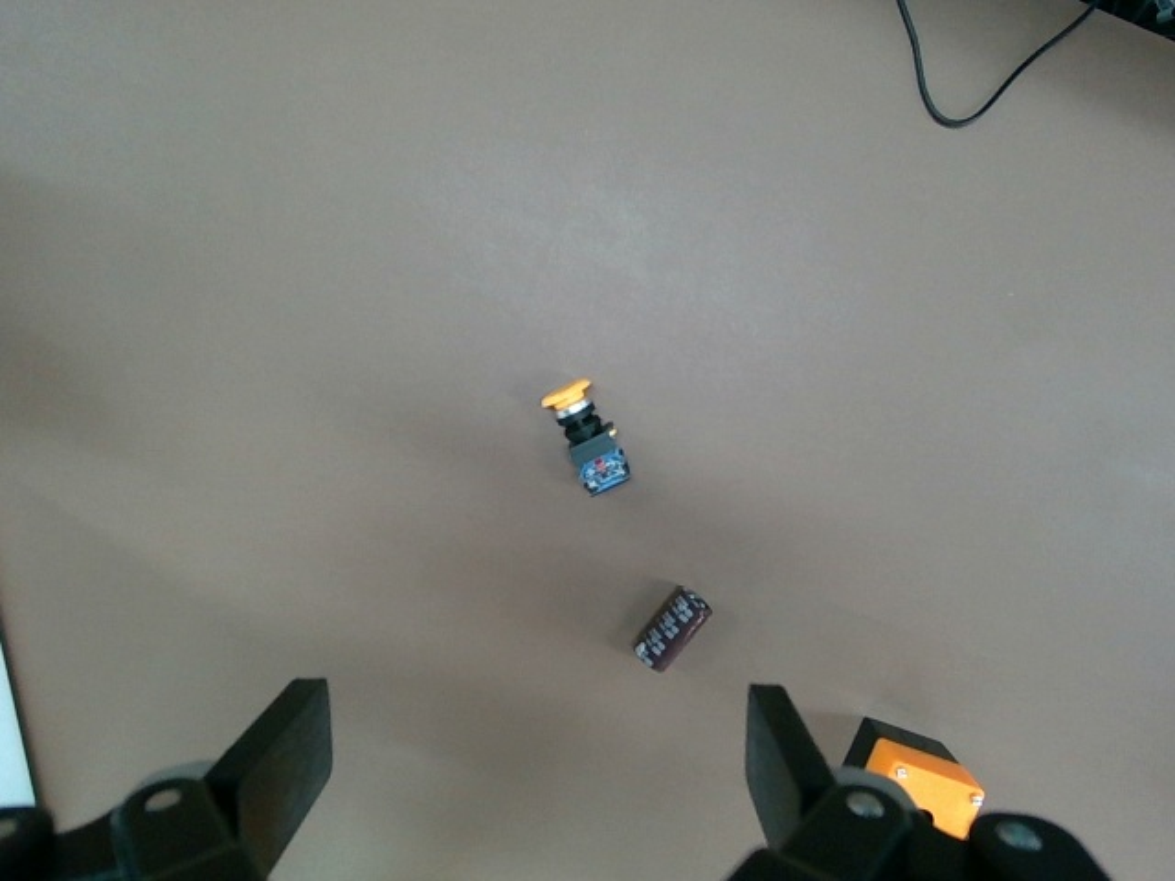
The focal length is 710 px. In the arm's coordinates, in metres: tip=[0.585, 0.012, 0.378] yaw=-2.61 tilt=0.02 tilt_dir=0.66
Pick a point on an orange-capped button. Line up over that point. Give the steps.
Orange-capped button: pixel (588, 437)
Where the gripper would land: (582, 468)
Gap right in the picture ≈ 0.005 m
Gap up in the picture ≈ 0.022 m
Picture right, in the arm's axes = (cos(yaw), sin(yaw)) = (cos(-2.61), sin(-2.61)) = (-0.862, -0.507)
Picture up, in the arm's axes = (-sin(yaw), cos(yaw)) = (0.507, -0.862)
Move = gap right · picture right + gap up · picture up = 0.005 · (-0.862, -0.507) + 0.022 · (0.507, -0.862) = (0.007, -0.021) m
Target = tip + move = (0.585, 0.012) + (0.007, -0.021) = (0.592, -0.009) m
Distance to move = √(0.007² + (-0.021)²) = 0.022 m
Already lined up (within 0.02 m)? 0.022 ≥ 0.02, so no
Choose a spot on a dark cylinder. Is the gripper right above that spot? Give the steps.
Dark cylinder: pixel (672, 626)
Where the gripper would land: (582, 468)
Gap right in the picture ≈ 0.065 m
Gap up in the picture ≈ -0.122 m
Picture right, in the arm's axes = (cos(yaw), sin(yaw)) = (cos(-2.61), sin(-2.61)) = (-0.862, -0.507)
Picture up, in the arm's axes = (-sin(yaw), cos(yaw)) = (0.507, -0.862)
Move = gap right · picture right + gap up · picture up = 0.065 · (-0.862, -0.507) + (-0.122) · (0.507, -0.862) = (-0.118, 0.072) m
Target = tip + move = (0.585, 0.012) + (-0.118, 0.072) = (0.467, 0.084) m
Distance to move = √((-0.118)² + 0.072²) = 0.138 m
Lined up (within 0.02 m)? 0.138 ≥ 0.02, so no
